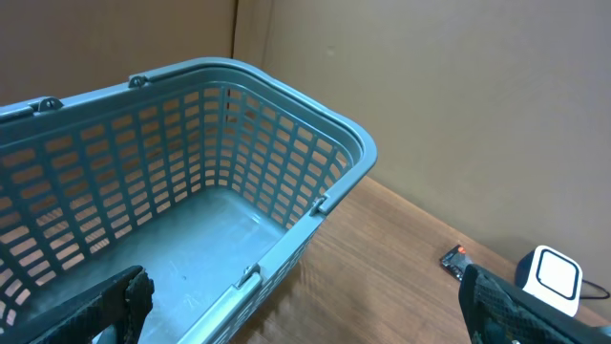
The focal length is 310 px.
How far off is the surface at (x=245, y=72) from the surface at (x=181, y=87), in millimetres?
97 mm or so.
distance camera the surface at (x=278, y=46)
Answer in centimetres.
It's roughly 79.1 cm from the lens.
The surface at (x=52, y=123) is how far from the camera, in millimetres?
Depth: 321 mm.
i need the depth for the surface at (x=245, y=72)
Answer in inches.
The depth is 18.6 in.
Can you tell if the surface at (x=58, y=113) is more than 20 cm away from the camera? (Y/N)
Y.
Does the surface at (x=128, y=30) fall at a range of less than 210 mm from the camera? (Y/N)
N.
